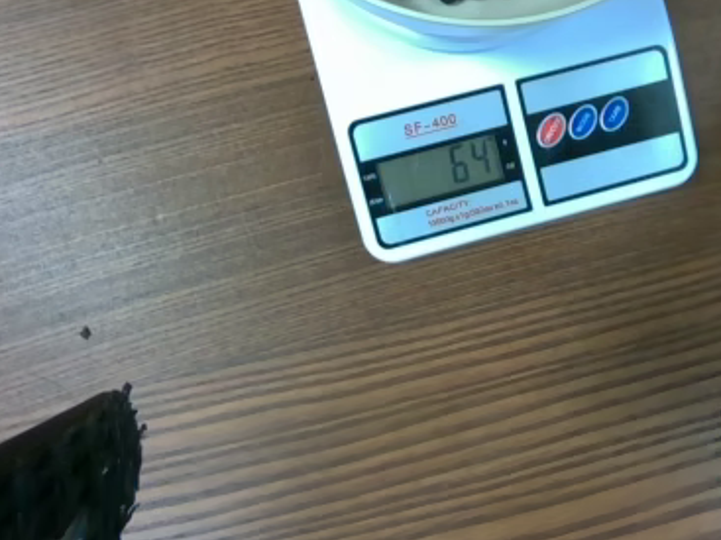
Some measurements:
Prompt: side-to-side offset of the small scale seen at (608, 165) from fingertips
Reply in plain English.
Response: The TCP must translate sideways to align with the small scale seen at (608, 165), by 6.9 cm to the right.

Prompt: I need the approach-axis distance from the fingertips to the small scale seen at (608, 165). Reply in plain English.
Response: In the pointing direction, the distance still to close between the jaws and the small scale seen at (608, 165) is 18.8 cm.

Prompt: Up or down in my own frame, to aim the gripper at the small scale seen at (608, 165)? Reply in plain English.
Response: To aim directly at the small scale seen at (608, 165), the end effector must shift, in its own frame, down.

